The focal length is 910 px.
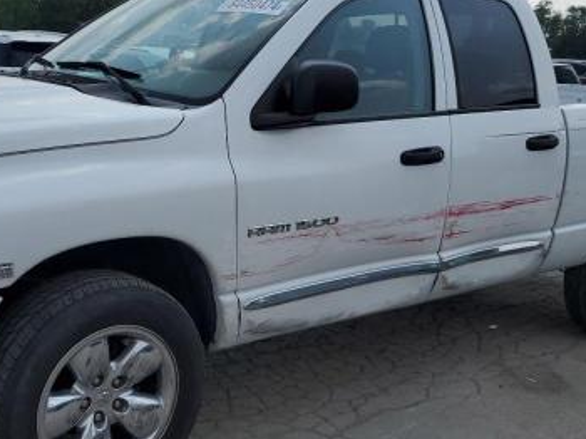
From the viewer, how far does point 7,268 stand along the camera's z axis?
275cm

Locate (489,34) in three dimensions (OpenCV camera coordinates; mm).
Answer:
(951, -898, 4524)

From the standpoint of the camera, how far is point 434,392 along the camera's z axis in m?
4.49

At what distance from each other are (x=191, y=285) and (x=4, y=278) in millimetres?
859

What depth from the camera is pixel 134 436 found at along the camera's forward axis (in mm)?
3191

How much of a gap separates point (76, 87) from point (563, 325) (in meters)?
3.50

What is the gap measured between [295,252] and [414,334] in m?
2.00

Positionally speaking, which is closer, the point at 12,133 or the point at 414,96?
the point at 12,133

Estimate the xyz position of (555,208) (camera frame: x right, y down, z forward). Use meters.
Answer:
(1.33, -0.05, 4.74)

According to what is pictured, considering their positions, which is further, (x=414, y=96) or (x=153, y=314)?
(x=414, y=96)

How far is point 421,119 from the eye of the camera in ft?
13.1

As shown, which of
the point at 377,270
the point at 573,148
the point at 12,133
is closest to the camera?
the point at 12,133

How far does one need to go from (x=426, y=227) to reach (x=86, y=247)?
5.38 feet

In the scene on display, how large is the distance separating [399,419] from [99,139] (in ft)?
6.51

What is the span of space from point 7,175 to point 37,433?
2.74ft

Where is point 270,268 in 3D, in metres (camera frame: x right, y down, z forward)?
(-0.09, 0.19, 3.48)

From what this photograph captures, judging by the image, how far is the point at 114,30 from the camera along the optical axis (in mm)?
4167

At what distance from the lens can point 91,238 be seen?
2923mm

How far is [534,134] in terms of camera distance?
14.8 ft

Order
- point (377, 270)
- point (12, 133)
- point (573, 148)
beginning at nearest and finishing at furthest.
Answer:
1. point (12, 133)
2. point (377, 270)
3. point (573, 148)

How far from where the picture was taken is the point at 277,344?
5001mm

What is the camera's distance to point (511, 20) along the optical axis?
4.66 metres

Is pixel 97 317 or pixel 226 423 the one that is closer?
pixel 97 317
